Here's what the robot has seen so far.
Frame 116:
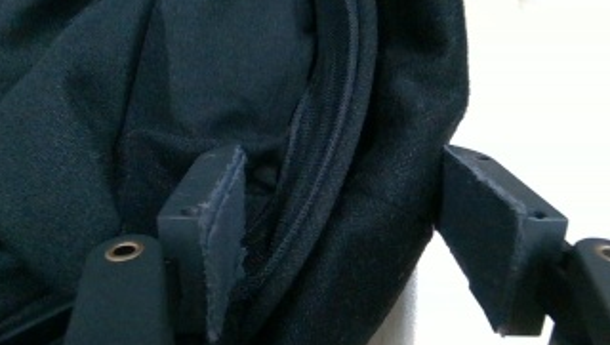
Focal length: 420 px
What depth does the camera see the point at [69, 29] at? 3.3 inches
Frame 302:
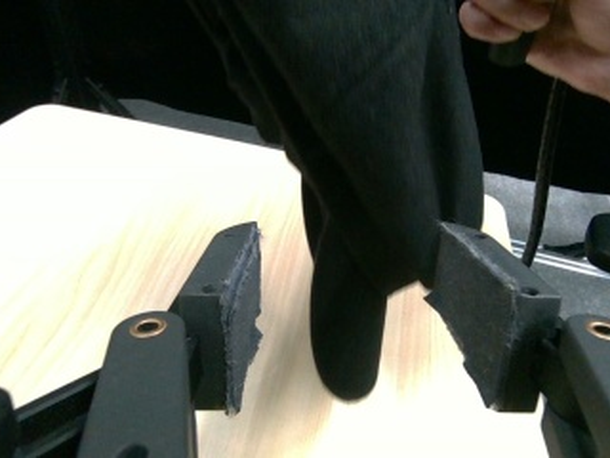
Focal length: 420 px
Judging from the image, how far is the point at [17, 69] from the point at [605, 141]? 71.4 inches
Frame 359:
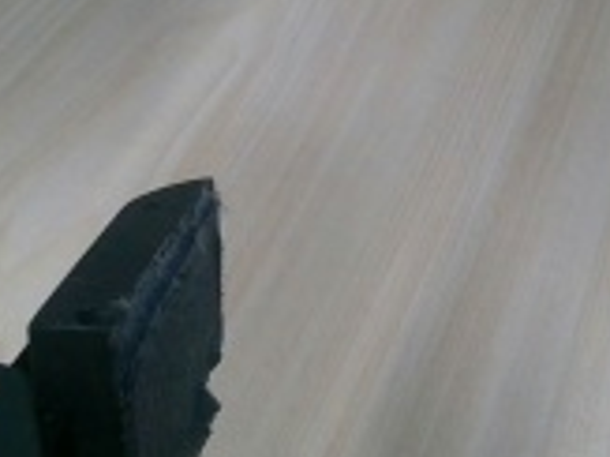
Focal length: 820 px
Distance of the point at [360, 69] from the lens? 10.2 inches
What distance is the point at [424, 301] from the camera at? 8.3 inches
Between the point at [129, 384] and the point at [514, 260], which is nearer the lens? the point at [129, 384]
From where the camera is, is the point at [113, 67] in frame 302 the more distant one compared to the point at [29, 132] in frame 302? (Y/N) Y
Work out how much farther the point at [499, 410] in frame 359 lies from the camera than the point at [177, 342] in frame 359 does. 4.1 inches
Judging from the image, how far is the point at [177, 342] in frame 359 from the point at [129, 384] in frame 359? 0.5 inches
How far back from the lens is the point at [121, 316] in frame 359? 2.9 inches
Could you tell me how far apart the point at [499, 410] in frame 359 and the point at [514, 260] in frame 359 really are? 1.7 inches
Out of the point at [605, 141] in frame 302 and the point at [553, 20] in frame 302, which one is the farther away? the point at [605, 141] in frame 302
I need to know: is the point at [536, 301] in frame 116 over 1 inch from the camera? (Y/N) Y
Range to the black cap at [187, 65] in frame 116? 3.5 inches
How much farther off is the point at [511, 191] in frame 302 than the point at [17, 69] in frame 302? 16.2 inches
